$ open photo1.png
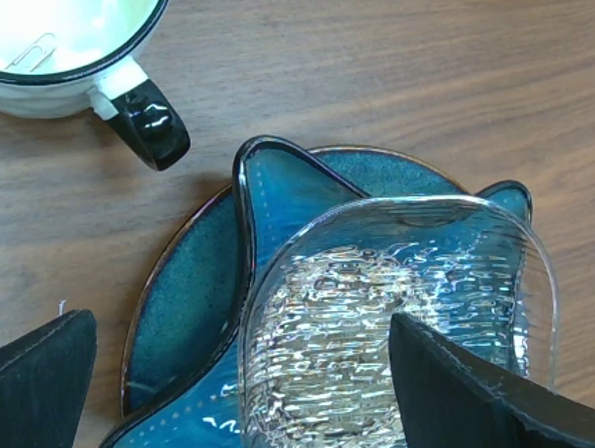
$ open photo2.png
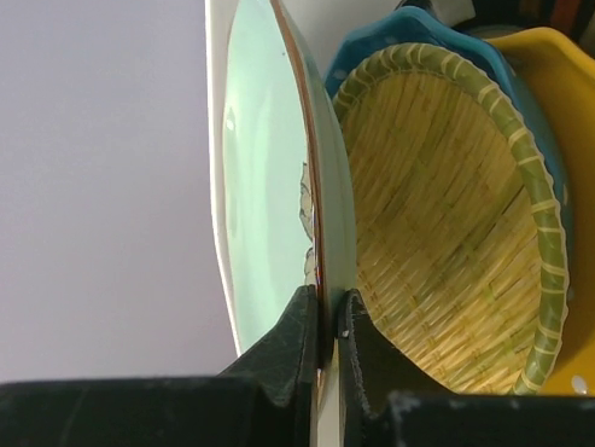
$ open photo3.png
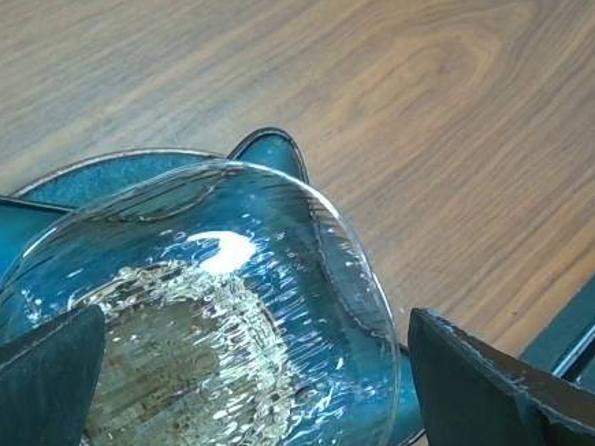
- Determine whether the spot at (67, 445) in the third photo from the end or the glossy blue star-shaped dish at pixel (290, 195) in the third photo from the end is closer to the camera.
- the spot at (67, 445) in the third photo from the end
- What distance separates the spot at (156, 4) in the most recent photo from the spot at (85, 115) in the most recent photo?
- about 2.8 inches
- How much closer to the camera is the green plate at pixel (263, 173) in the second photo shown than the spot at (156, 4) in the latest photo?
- 2.3 inches
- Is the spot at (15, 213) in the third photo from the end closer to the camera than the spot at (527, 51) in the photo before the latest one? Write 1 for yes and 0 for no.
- 0
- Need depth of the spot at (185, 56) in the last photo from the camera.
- about 10.6 inches
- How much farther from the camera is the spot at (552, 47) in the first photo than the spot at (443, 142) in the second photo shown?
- 5.3 inches
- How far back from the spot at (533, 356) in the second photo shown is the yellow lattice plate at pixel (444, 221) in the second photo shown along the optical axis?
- about 2.2 inches
